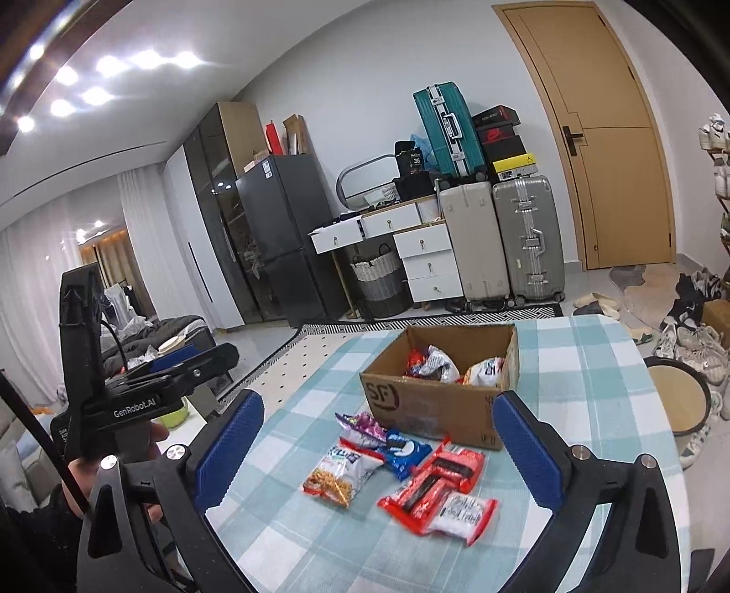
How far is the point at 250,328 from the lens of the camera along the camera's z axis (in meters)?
3.09

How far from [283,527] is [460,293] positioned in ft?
5.45

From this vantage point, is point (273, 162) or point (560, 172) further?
point (273, 162)

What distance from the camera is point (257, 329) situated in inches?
115.93

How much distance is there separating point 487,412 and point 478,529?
13.4 centimetres

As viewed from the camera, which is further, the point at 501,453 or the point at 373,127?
the point at 373,127

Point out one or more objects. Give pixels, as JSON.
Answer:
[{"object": "round stool", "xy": [675, 402]}]

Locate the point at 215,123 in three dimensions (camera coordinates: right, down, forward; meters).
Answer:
(-1.575, -1.868, 1.891)

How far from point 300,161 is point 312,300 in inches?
47.30

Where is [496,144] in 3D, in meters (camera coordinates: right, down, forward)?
(0.698, -1.014, 1.322)

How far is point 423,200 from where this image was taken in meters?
1.59

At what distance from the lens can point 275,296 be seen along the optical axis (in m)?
2.59

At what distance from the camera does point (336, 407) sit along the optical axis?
1.676 feet

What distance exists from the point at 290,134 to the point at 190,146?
4.179ft

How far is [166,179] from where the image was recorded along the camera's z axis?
253.4 centimetres

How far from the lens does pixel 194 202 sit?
8.135ft

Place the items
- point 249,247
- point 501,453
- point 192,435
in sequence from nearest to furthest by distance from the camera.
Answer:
point 501,453 → point 192,435 → point 249,247

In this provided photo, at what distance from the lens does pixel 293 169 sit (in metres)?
1.99
